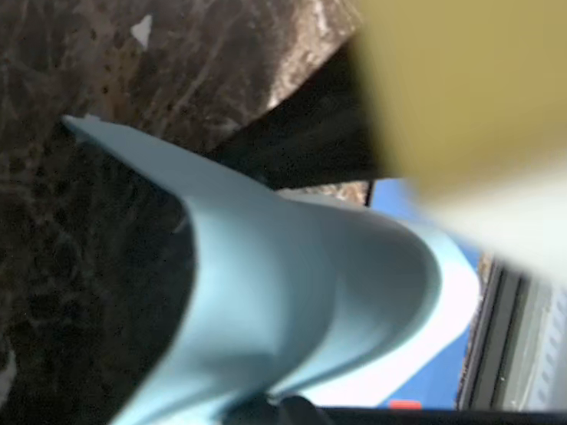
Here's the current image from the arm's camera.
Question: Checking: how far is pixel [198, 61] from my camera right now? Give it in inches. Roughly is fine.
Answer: 5

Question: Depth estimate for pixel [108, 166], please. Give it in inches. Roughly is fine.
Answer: 5

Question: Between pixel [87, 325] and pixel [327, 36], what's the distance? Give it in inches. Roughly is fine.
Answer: 5

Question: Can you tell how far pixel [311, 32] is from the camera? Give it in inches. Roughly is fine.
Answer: 7

